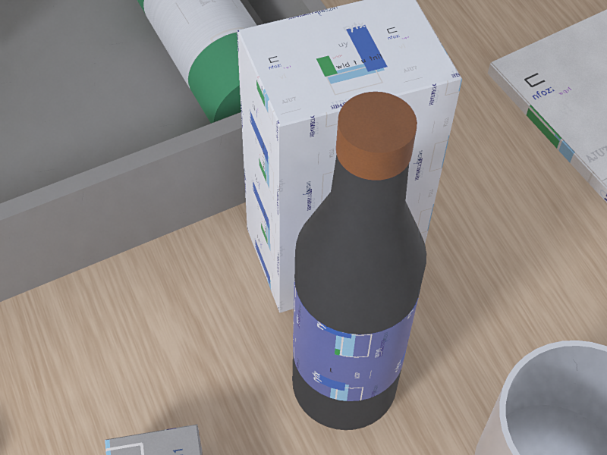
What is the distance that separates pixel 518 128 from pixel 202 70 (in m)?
0.217

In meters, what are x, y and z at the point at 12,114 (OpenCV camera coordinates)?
(-0.196, -0.076, 0.666)

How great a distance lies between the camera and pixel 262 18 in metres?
0.716

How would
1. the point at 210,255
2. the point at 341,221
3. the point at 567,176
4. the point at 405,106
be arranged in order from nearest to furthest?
the point at 405,106 → the point at 341,221 → the point at 210,255 → the point at 567,176

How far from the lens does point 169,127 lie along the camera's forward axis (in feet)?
2.173

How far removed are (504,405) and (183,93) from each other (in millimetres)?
323

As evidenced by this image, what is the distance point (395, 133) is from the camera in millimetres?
371

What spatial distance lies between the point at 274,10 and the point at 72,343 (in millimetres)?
269

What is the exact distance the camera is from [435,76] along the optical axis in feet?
1.515

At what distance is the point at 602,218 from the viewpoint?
0.632 meters

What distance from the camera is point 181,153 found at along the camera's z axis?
1.847 feet

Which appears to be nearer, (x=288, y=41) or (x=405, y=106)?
(x=405, y=106)

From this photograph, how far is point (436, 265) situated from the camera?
0.610m

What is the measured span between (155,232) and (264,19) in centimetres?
19.4

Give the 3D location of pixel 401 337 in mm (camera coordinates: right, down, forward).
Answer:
(47, 53, 477)

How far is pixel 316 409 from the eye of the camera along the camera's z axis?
21.21 inches

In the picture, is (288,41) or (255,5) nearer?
(288,41)
